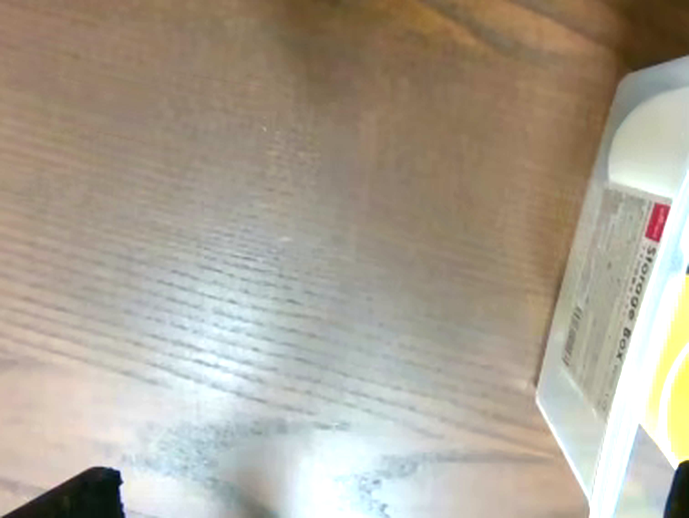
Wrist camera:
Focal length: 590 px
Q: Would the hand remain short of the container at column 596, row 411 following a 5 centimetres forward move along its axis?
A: yes
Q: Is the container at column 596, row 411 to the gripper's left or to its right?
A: right
